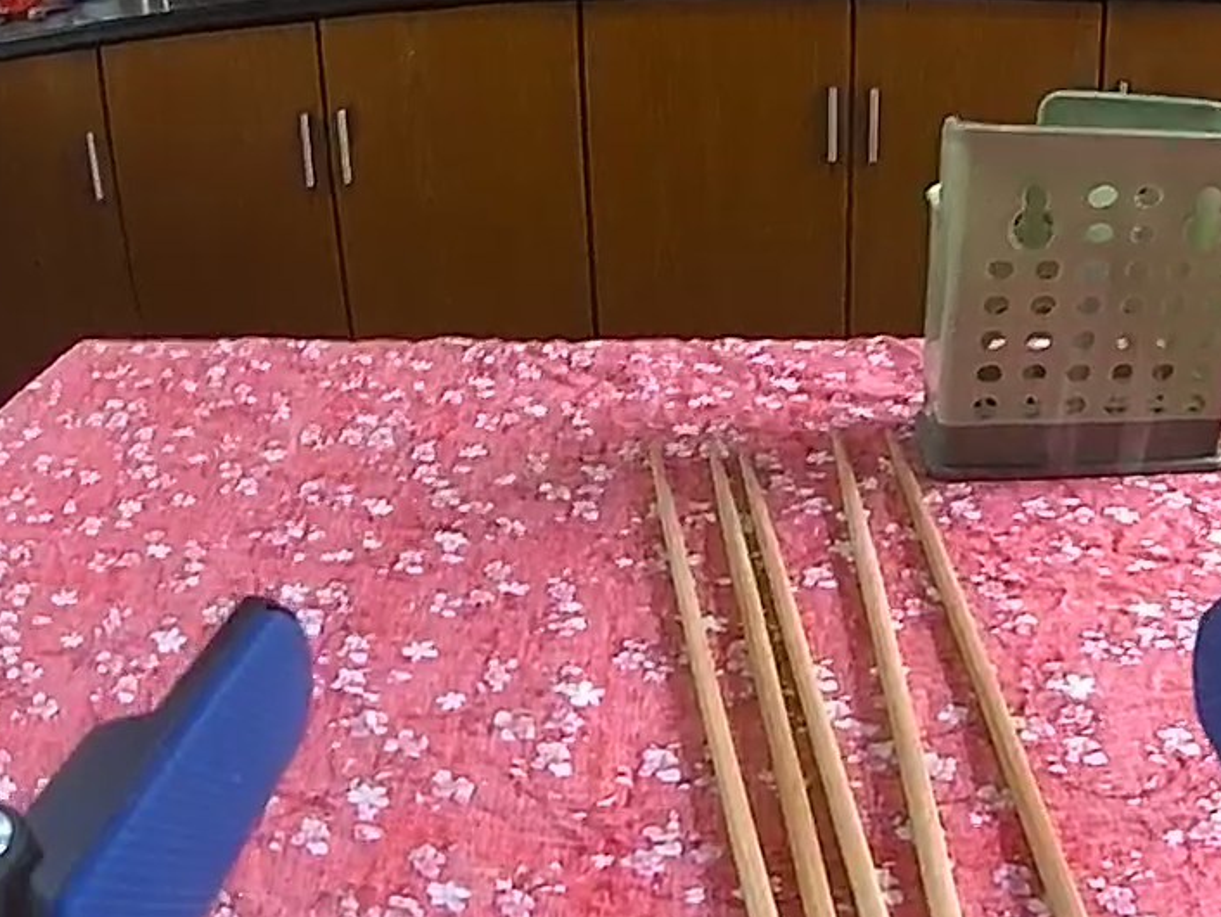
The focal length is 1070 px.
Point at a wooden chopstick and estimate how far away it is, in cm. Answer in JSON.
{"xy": [939, 561], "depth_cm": 35.9}
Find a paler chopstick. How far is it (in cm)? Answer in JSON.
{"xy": [747, 592], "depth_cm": 34.1}
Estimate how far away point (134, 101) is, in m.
1.399
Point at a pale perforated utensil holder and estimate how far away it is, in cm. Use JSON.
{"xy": [1093, 265], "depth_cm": 38.9}
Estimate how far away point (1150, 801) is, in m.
0.253
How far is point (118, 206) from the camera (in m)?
1.455
